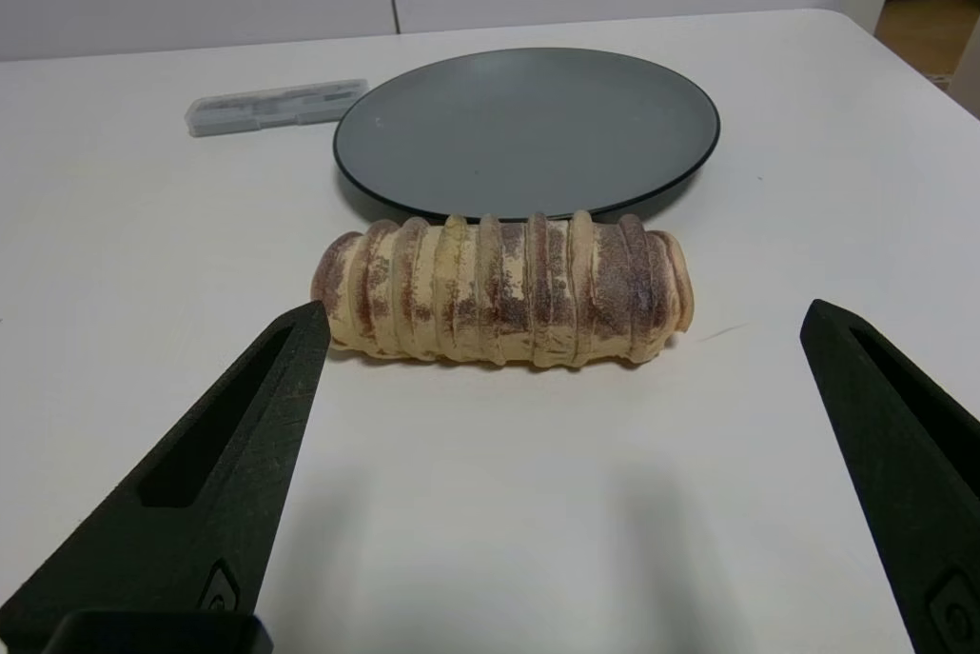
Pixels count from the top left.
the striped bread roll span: 15.0 cm.
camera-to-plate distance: 38.9 cm.
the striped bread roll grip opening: 5.8 cm.
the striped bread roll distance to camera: 23.3 cm.
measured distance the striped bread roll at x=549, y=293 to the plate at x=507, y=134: 19.4 cm.
